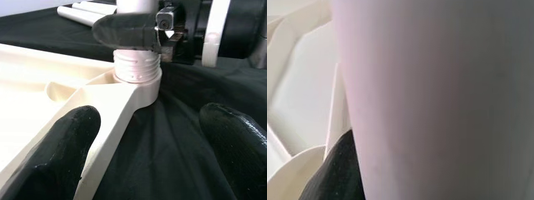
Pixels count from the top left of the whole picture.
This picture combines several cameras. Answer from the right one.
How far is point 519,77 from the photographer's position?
0.146 ft

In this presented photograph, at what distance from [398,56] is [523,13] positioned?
19 mm

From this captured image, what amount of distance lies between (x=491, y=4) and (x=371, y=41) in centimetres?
1.9

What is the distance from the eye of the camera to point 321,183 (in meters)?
0.064

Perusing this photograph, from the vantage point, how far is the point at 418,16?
1.62 inches

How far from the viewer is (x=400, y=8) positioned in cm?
4.2

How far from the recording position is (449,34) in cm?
4.1

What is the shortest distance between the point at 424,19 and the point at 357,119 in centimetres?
2.4

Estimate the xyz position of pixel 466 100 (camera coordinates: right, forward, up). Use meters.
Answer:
(0.011, 0.046, 0.000)

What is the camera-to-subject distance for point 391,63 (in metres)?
0.047

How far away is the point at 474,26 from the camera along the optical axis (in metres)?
0.040

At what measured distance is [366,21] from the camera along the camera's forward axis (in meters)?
0.046

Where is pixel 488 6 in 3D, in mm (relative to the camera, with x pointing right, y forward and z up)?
(12, 39, 13)

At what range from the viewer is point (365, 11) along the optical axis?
45 mm

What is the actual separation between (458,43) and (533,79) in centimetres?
1.4

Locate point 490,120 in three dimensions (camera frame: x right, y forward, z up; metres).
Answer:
(0.015, 0.048, -0.003)
